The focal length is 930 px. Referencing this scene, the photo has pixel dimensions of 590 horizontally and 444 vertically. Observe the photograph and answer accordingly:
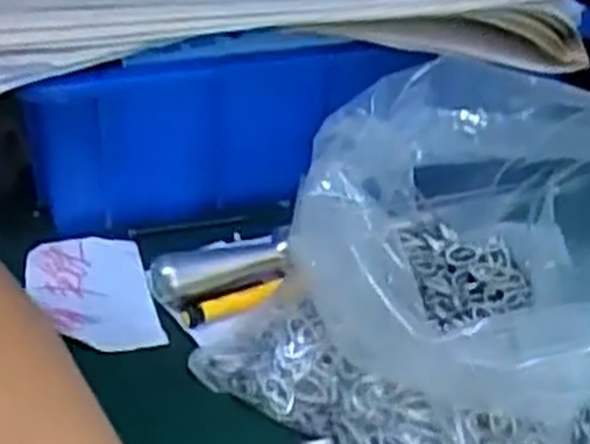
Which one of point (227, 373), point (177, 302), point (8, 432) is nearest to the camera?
point (8, 432)

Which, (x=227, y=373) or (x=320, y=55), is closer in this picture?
(x=227, y=373)

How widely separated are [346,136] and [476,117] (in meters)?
0.06

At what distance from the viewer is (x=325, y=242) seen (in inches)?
14.06

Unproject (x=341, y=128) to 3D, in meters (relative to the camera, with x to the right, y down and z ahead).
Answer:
(0.019, -0.038, 0.381)

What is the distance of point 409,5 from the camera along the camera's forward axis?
407 millimetres

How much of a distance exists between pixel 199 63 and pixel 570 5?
17.6cm

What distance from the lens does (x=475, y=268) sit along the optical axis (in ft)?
1.25

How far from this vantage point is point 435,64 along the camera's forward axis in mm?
387

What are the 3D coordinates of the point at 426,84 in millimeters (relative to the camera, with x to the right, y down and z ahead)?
(54, -57, 388)

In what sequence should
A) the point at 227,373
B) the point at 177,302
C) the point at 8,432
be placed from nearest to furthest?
1. the point at 8,432
2. the point at 227,373
3. the point at 177,302

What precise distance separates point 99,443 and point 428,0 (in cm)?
24.5

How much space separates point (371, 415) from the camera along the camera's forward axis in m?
0.34

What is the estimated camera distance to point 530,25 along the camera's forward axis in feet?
1.33

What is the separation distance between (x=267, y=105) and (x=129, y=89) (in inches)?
2.77

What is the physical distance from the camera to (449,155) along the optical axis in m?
0.40

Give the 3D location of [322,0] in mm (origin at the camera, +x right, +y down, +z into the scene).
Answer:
(12, -96, 407)

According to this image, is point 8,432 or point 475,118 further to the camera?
point 475,118

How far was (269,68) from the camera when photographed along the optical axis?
42.8 centimetres

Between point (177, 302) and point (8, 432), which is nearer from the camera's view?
point (8, 432)

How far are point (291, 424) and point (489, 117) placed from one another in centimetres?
15.0

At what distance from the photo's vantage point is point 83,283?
0.42m

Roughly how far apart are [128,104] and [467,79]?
0.15m
